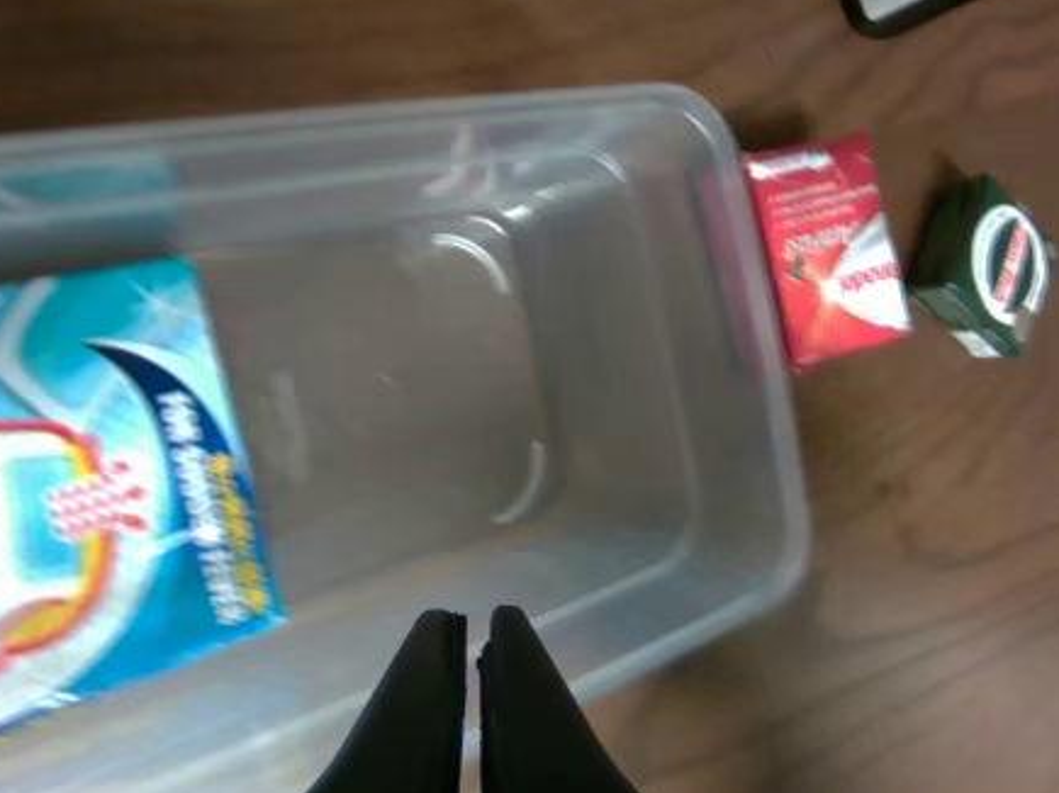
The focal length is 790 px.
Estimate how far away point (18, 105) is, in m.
0.218
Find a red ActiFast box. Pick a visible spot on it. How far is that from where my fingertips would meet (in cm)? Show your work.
Where the fingertips would meet: at (449, 648), depth ≈ 9.5 cm
Red ActiFast box: at (809, 181), depth ≈ 29.6 cm
Ahead = object depth − fingertip depth = 29.6 − 9.5 = 20.1 cm
Right of the fingertips ≈ 13.4 cm
Down from the fingertips ≈ -10.5 cm
Total distance = √(ahead² + right² + down²) = √(20.1² + 13.4² + (-10.5)²) = 26.3 cm
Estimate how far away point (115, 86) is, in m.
0.229
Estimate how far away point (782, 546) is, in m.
0.204
